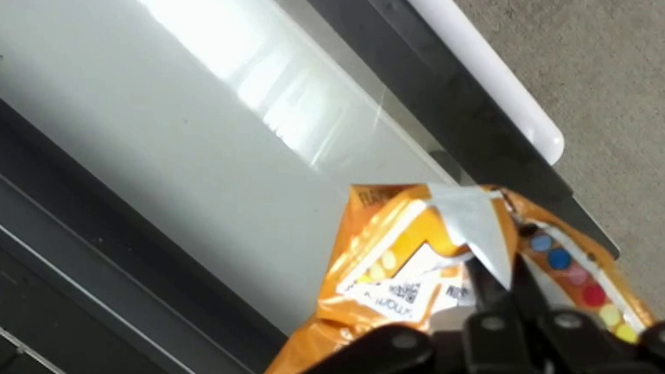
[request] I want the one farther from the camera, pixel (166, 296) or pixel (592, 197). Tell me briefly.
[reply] My answer is pixel (592, 197).
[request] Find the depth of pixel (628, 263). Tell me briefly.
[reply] Maybe 114.9 cm.
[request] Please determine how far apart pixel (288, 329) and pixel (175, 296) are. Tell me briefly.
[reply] Somewhere around 5.5 cm.
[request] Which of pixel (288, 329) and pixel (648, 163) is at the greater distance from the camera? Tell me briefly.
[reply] It would be pixel (648, 163).
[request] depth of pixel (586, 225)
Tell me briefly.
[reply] Approximately 24.7 cm.
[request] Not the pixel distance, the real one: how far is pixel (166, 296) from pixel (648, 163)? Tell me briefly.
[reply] About 99.3 cm apart.
